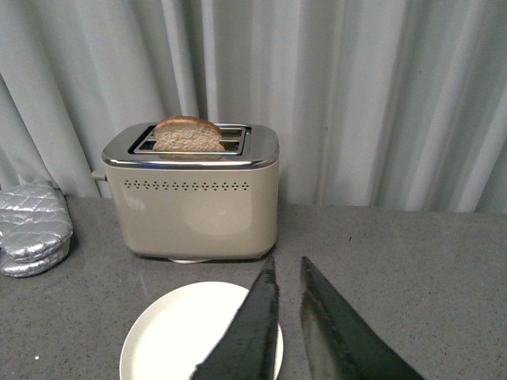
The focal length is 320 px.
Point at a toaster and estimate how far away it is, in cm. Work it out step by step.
Position in the image: (192, 199)
Endpoints: (111, 192), (277, 192)
Size in the image = 277 - 111 = 166 px
True size ≈ 23.8 cm
Depth = focal length × true size / size in the image = 320 × 23.8 / 166 = 45.9 cm
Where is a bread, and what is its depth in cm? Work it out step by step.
Position in the image: (188, 134)
Endpoints: (153, 134), (221, 134)
Size in the image = 221 - 153 = 68 px
True size ≈ 9.3 cm
Depth = focal length × true size / size in the image = 320 × 9.3 / 68 = 43.8 cm
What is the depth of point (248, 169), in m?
0.415
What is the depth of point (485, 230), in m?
0.581
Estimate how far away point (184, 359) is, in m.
0.368
